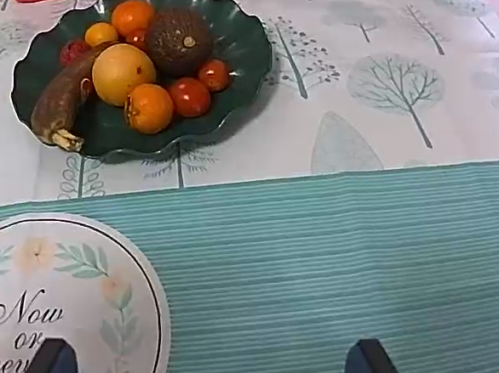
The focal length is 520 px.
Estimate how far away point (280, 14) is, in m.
0.530
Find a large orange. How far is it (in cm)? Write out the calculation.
Location: (121, 65)
Edges: (96, 91), (144, 52)
Size in pixels = √((144 − 96)² + (91 − 52)²) = 62 px
Actual size ≈ 5.2 cm
Depth = focal length × actual size ÷ size in pixels = 520 × 5.2 ÷ 62 = 43.6 cm
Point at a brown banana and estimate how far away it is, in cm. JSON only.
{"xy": [64, 96], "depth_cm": 40.9}
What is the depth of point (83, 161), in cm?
42.4
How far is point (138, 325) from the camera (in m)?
0.337
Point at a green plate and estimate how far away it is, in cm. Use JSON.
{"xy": [239, 35], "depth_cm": 48.3}
